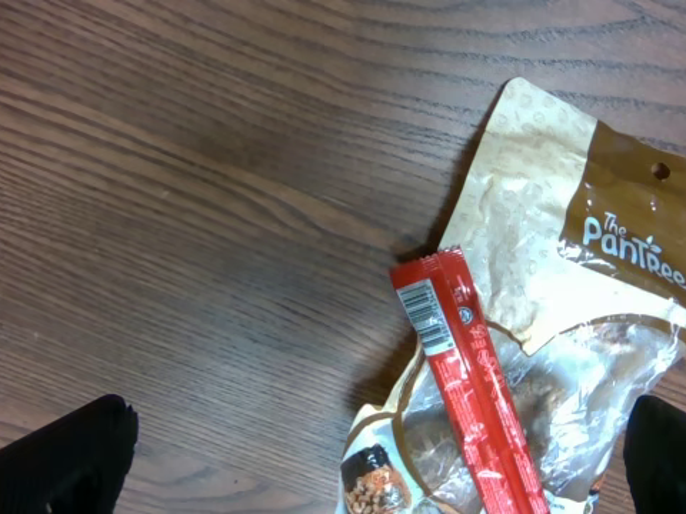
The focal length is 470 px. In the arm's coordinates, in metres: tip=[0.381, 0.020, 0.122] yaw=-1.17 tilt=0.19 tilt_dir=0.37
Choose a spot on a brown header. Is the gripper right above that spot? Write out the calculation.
Brown header: at (645, 209)
Where the gripper would land: (369, 259)
Gap right in the picture ~ 0.116 m
Gap up in the picture ~ 0.028 m
Picture right, in the arm's axes = (cos(yaw), sin(yaw)) = (cos(-1.17), sin(-1.17)) = (0.390, -0.921)
Picture up, in the arm's axes = (-sin(yaw), cos(yaw)) = (0.921, 0.390)
Move = gap right * picture right + gap up * picture up = 0.116 * (0.390, -0.921) + 0.028 * (0.921, 0.390) = (0.071, -0.096) m
New position = tip + move = (0.381, 0.020) + (0.071, -0.096) = (0.452, -0.076) m
Length of the move = sqrt(0.071**2 + (-0.096)**2) = 0.119 m
Lined up (within 0.02 m)? 0.119 >= 0.02, so no
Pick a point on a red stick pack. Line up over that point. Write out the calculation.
Red stick pack: at (432, 280)
Where the gripper would land: (369, 259)
Gap right in the picture ~ 0.028 m
Gap up in the picture ~ -0.004 m
Picture right, in the arm's axes = (cos(yaw), sin(yaw)) = (cos(-1.17), sin(-1.17)) = (0.390, -0.921)
Picture up, in the arm's axes = (-sin(yaw), cos(yaw)) = (0.921, 0.390)
Move = gap right * picture right + gap up * picture up = 0.028 * (0.390, -0.921) + (-0.004) * (0.921, 0.390) = (0.007, -0.027) m
New position = tip + move = (0.381, 0.020) + (0.007, -0.027) = (0.388, -0.007) m
Length of the move = sqrt(0.007**2 + (-0.027)**2) = 0.028 m
Lined up before moving (within 0.02 m)? 0.028 >= 0.02, so no
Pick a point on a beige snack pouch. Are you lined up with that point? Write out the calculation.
Beige snack pouch: at (625, 250)
Where the gripper would land: (369, 259)
Gap right in the picture ~ 0.107 m
Gap up in the picture ~ 0.011 m
Picture right, in the arm's axes = (cos(yaw), sin(yaw)) = (cos(-1.17), sin(-1.17)) = (0.390, -0.921)
Picture up, in the arm's axes = (-sin(yaw), cos(yaw)) = (0.921, 0.390)
Move = gap right * picture right + gap up * picture up = 0.107 * (0.390, -0.921) + 0.011 * (0.921, 0.390) = (0.052, -0.094) m
New position = tip + move = (0.381, 0.020) + (0.052, -0.094) = (0.433, -0.074) m
Length of the move = sqrt(0.052**2 + (-0.094)**2) = 0.107 m
Lined up (within 0.02 m)? 0.107 >= 0.02, so no
